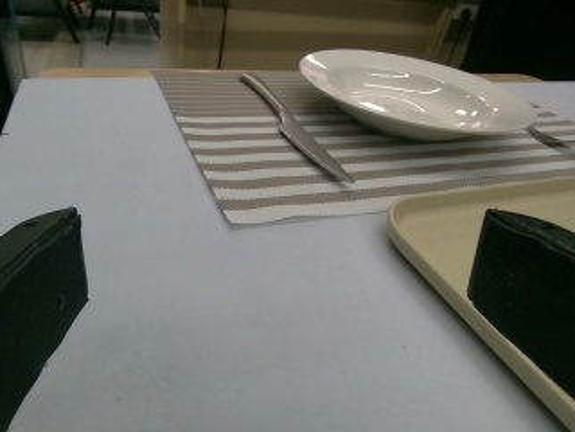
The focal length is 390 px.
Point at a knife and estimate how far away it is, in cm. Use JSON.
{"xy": [295, 132], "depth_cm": 32.5}
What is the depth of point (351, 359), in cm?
16.2
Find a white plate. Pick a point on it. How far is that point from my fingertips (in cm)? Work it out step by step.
Where the fingertips would meet: pixel (270, 223), depth ≈ 11.2 cm
White plate: pixel (426, 103), depth ≈ 41.1 cm
Ahead = object depth − fingertip depth = 41.1 − 11.2 = 29.9 cm
Right of the fingertips ≈ 19.3 cm
Down from the fingertips ≈ -12.1 cm
Distance = √(ahead² + right² + down²) = √(29.9² + 19.3² + (-12.1)²) = 37.6 cm
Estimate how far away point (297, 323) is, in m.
0.174
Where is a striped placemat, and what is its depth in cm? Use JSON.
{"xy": [270, 186], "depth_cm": 26.0}
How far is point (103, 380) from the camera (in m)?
0.145
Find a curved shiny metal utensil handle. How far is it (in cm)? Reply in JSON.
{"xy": [250, 78], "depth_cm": 42.5}
